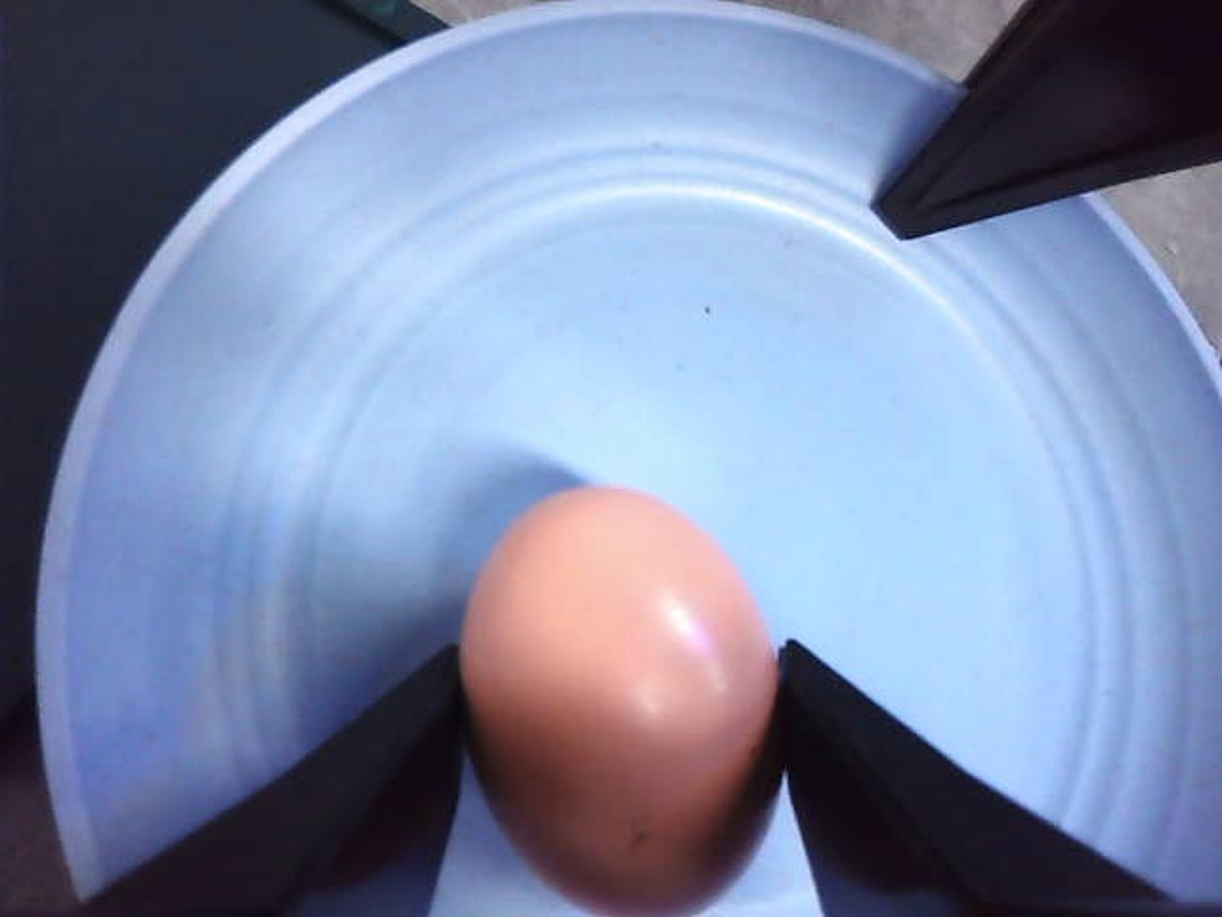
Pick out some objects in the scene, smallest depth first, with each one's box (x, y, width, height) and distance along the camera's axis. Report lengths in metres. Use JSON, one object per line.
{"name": "black plastic part", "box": [874, 0, 348, 237], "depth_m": 0.138}
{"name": "light blue plate", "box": [38, 0, 1184, 896], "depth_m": 0.164}

